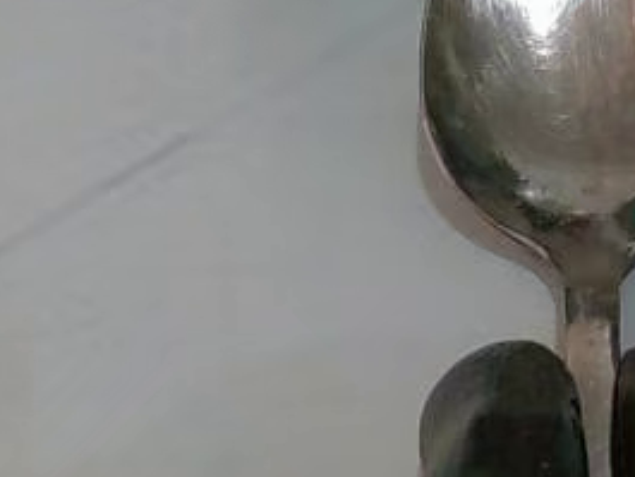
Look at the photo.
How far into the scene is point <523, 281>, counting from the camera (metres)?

0.118 metres.

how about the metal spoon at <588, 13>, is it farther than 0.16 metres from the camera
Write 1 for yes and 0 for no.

0

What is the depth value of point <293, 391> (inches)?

4.6 inches.

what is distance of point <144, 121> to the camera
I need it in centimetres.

15.7 centimetres.

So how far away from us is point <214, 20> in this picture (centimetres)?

16.9 centimetres.

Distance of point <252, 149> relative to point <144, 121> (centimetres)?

2.1 centimetres.

